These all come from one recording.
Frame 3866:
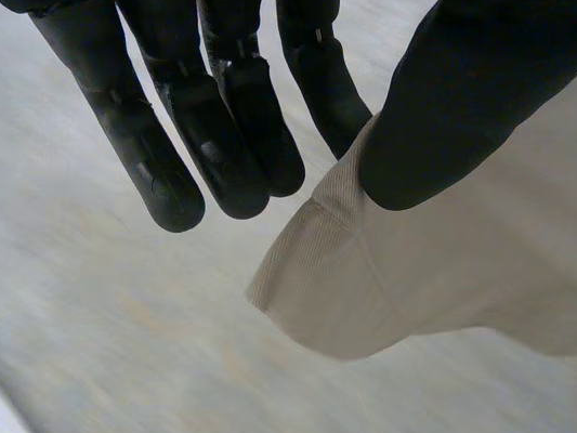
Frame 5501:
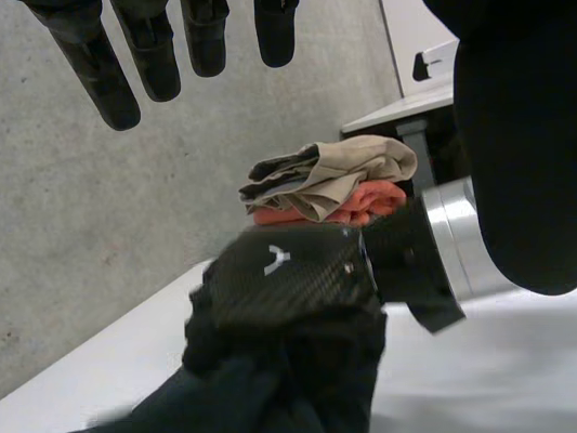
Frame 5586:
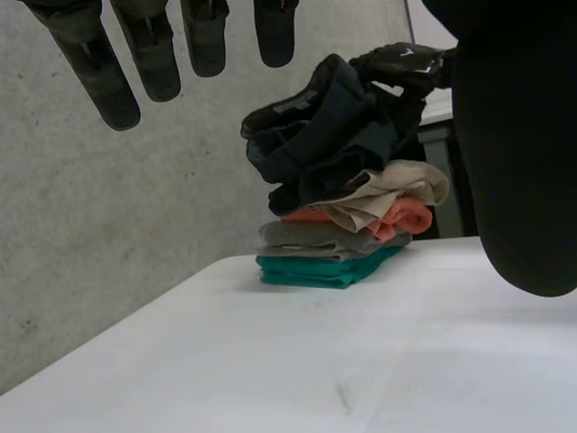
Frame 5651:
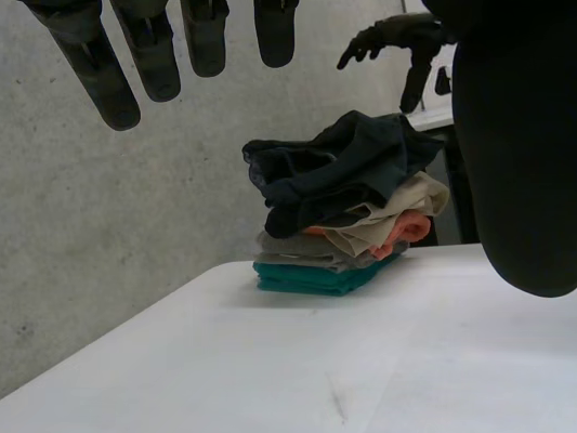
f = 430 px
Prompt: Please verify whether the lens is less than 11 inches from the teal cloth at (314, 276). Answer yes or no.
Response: No.

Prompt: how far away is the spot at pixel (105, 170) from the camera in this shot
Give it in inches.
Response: 31.1

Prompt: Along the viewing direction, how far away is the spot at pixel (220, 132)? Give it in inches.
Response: 42.1

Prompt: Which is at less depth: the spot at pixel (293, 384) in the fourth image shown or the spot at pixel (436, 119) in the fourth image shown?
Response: spot at pixel (293, 384) in the fourth image shown

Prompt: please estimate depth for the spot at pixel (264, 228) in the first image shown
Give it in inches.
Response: 24.9

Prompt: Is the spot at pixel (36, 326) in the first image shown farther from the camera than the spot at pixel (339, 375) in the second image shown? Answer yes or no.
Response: Yes.

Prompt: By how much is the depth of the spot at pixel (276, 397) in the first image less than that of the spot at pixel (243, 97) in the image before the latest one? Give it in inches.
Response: 22.9

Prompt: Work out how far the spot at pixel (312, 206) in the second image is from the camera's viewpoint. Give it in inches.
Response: 23.6

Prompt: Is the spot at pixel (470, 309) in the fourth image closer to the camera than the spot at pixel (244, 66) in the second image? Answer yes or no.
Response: Yes.

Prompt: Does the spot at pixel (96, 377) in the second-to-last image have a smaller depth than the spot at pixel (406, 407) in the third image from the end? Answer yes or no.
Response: No.

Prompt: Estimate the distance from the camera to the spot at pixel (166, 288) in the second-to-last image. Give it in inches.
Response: 34.3

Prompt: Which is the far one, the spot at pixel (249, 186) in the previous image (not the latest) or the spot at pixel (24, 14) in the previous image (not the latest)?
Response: spot at pixel (249, 186) in the previous image (not the latest)

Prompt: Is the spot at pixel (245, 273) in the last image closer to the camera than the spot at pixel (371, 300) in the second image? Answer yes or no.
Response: No.

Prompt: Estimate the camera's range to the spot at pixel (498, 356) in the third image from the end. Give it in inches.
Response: 14.9

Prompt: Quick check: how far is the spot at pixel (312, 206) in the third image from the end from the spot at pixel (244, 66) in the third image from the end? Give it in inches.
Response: 31.4

